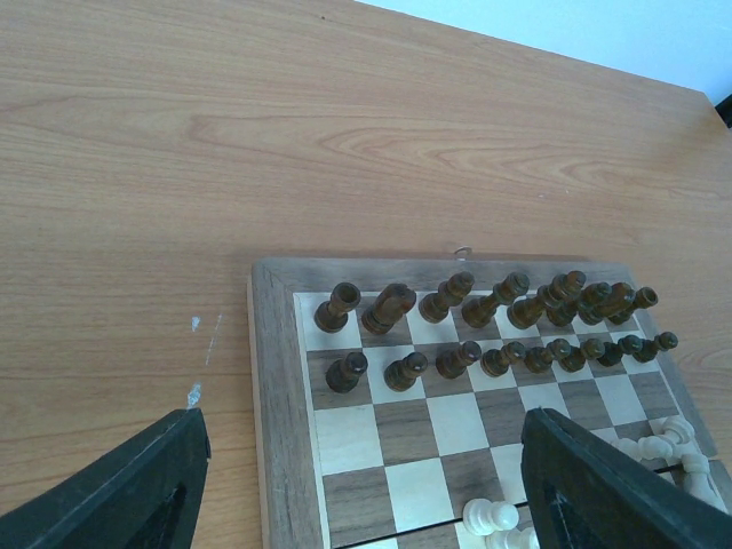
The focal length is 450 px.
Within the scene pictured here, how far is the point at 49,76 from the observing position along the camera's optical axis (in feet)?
0.915

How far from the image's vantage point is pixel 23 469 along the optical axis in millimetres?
185

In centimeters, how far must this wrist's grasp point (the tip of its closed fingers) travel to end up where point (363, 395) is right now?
13.2

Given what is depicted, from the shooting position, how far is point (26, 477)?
0.605 ft

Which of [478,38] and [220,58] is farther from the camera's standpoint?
[478,38]

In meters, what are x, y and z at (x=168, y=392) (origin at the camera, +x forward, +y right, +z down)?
(0.218, -0.095, 0.057)

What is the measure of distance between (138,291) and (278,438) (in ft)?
0.360

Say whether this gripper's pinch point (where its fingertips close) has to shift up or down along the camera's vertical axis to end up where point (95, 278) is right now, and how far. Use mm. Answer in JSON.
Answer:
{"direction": "up", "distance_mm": 33}

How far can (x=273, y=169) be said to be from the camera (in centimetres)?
30.5

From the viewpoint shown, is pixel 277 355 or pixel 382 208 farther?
pixel 382 208

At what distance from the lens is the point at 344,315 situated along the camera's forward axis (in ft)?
0.751

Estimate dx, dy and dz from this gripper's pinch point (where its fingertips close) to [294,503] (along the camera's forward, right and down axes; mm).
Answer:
(95, -30, 63)

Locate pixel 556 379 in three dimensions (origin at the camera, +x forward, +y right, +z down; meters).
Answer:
(0.271, 0.118, 0.062)

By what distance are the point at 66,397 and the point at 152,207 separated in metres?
0.113

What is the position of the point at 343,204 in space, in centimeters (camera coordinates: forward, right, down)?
(31.2, -1.3, -5.0)

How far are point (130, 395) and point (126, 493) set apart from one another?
0.166 metres

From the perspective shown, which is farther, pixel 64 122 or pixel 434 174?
pixel 434 174

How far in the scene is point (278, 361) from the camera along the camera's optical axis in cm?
21.8

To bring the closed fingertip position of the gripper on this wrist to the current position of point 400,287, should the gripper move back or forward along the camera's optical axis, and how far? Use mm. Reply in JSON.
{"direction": "forward", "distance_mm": 123}

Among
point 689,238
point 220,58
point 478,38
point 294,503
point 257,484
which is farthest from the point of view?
point 478,38

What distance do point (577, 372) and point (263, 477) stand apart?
0.651 feet

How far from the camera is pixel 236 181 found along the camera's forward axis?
290 millimetres

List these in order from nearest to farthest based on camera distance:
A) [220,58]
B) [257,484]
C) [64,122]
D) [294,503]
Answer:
[294,503] < [257,484] < [64,122] < [220,58]

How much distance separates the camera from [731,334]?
393mm

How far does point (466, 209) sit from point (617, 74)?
384 mm

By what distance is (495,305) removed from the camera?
0.253 m

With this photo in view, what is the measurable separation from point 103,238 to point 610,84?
1.907ft
